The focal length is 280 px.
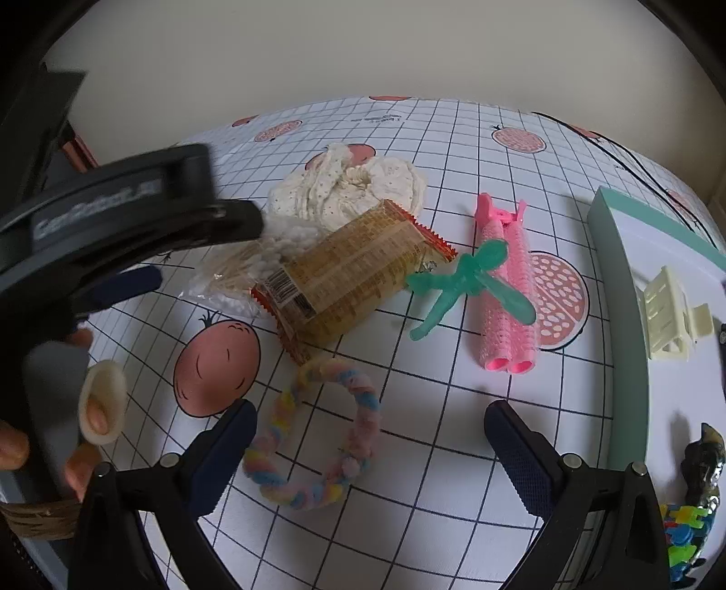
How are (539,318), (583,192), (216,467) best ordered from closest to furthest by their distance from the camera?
(216,467) → (539,318) → (583,192)

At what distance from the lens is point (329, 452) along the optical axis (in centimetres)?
11.7

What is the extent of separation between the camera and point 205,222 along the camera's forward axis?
0.076 metres

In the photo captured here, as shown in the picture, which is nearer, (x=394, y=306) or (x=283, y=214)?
(x=394, y=306)

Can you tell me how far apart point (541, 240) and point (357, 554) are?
0.207 m

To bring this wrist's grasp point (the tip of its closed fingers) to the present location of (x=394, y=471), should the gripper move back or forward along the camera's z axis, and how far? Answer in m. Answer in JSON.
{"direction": "back", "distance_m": 0.021}

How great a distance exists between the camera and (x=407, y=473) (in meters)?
0.107

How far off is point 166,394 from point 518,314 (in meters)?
0.204

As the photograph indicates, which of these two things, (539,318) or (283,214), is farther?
(283,214)

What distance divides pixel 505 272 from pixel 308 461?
12.7 cm

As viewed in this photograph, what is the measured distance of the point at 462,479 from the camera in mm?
101

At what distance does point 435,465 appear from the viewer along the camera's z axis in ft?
0.350

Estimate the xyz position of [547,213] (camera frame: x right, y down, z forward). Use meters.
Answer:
(0.134, -0.080, 0.166)

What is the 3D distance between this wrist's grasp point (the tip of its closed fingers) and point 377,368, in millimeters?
14

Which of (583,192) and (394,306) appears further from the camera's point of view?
(583,192)

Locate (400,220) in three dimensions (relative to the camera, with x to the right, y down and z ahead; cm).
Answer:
(1.7, -5.2, 14.0)

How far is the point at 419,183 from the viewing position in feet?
0.562

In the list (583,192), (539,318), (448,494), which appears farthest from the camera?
(583,192)

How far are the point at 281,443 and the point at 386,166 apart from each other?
17.9 cm

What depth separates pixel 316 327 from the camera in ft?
0.415

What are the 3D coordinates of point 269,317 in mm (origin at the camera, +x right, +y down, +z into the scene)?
(-58, -2, 159)

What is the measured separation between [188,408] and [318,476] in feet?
0.298

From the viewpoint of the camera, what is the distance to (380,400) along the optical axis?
125mm

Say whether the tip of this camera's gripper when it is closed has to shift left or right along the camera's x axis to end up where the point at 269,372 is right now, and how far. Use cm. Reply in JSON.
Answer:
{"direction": "left", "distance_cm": 5.4}

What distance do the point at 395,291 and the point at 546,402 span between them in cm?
9.5

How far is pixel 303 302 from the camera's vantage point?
0.409ft

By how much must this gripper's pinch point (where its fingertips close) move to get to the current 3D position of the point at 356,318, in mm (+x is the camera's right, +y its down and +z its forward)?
(-7, -37, 10)
